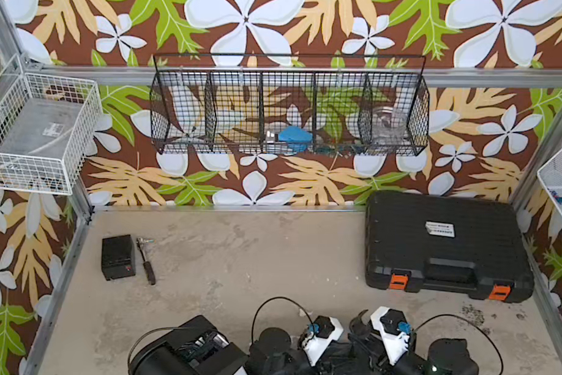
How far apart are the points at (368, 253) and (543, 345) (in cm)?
42.5
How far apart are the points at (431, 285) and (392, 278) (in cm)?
9.0
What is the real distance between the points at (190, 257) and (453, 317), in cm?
65.8
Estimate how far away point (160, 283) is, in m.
1.083
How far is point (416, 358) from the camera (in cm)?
73.7
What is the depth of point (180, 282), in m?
1.091
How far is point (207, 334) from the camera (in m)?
0.622
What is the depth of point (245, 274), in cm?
109.9
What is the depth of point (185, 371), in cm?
55.5
